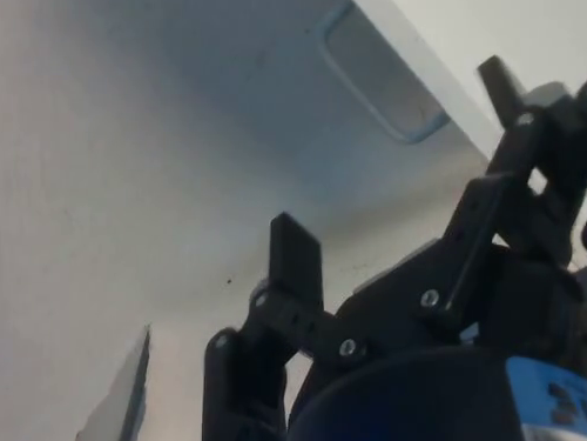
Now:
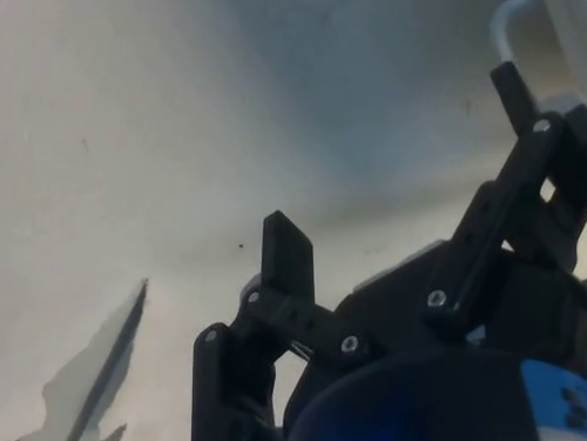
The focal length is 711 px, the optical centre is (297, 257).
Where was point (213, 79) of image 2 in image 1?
[170, 132]
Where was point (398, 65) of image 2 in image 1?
[345, 85]
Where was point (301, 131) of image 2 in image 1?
[264, 163]
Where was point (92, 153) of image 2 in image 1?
[75, 219]
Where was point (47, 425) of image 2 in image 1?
out of view
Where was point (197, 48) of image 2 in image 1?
[150, 108]
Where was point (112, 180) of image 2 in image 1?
[98, 239]
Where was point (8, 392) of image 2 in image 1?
out of view
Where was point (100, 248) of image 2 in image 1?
[100, 302]
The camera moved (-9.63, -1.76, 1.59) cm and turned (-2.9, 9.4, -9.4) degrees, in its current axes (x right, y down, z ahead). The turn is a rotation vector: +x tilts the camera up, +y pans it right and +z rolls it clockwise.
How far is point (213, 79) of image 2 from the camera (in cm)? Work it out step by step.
Match in image 1: (170, 132)
Lens distortion: small
Corrected for the turn = (170, 132) rotated by (2.9, -9.4, 9.4) degrees = (70, 58)
Parallax in x = 70 - 213 = -143 px
Pixels from centre = 70 - 297 = -227 px
Depth = (focal length * move right - pixels from centre * move ahead) / parallax = (711 * (-9.63) - (-227) * 1.59) / (-143) = (-6846.93 - (-360.93)) / (-143) = -6486 / (-143) = 45.4 cm
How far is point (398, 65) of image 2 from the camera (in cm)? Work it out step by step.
Match in image 1: (345, 85)
Lens distortion: small
Corrected for the turn = (345, 85) rotated by (2.9, -9.4, 9.4) degrees = (259, 47)
Parallax in x = 259 - 398 = -139 px
Pixels from centre = 259 - 297 = -38 px
Depth = (focal length * move right - pixels from centre * move ahead) / parallax = (711 * (-9.63) - (-38) * 1.59) / (-139) = (-6846.93 - (-60.42)) / (-139) = -6786.51 / (-139) = 48.8 cm
